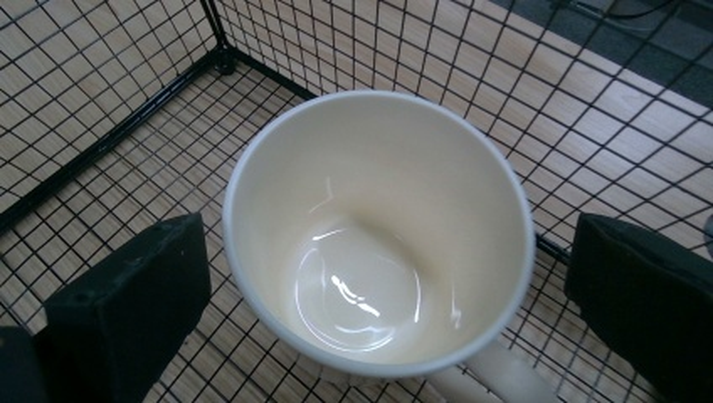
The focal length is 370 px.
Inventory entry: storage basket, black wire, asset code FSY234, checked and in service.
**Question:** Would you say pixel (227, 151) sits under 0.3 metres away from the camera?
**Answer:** yes

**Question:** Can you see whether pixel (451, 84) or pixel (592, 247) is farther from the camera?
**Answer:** pixel (451, 84)

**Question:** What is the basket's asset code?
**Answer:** The basket's asset code is FSY234.

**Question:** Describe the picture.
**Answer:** An empty, glossy off-white mug sits in a black wire mesh basket on a light wood-look surface, with dark gripper fingers on either side.

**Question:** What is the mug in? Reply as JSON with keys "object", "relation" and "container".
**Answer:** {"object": "mug", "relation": "in", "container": "black wire basket"}

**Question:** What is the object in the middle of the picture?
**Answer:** A white mug

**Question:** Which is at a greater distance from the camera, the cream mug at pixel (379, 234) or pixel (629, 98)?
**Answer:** pixel (629, 98)

